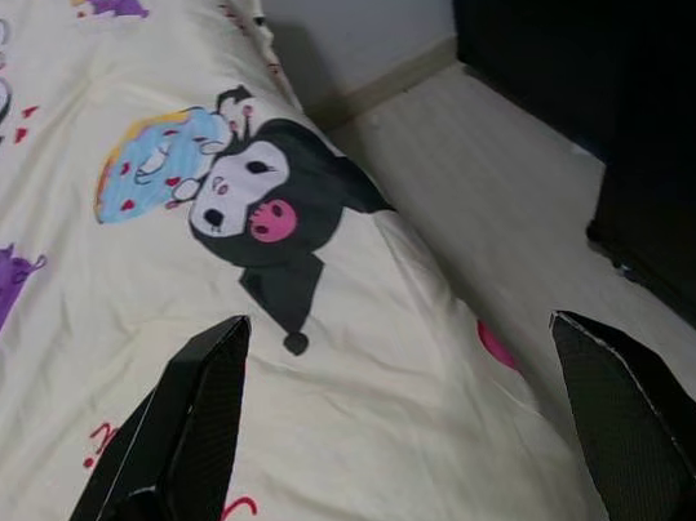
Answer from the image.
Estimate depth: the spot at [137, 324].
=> 16.3 in
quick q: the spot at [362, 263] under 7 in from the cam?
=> no
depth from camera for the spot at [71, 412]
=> 15.7 in
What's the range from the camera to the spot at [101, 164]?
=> 20.4 in
